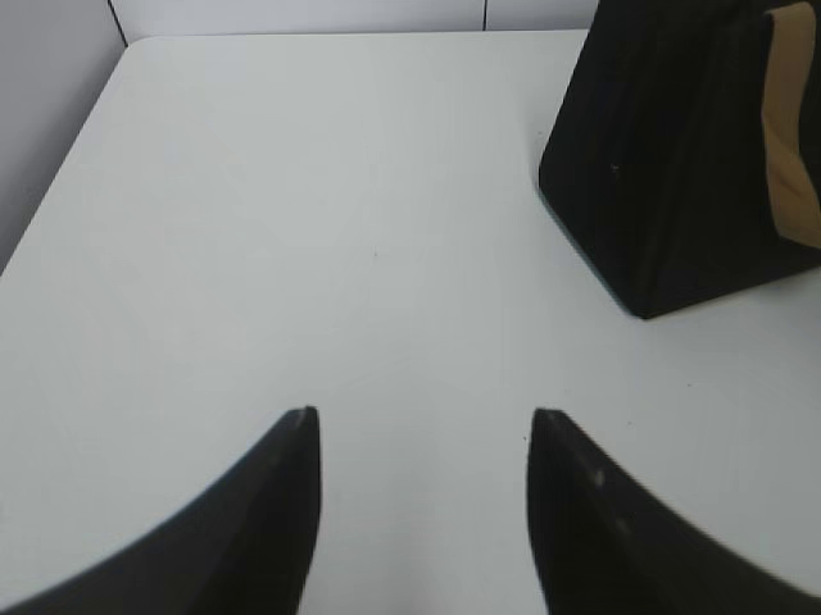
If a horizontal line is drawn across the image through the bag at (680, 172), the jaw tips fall below it.
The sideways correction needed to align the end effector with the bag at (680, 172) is 13.8 cm right.
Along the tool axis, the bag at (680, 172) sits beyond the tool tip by 23.8 cm.
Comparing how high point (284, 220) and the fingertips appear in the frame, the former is higher.
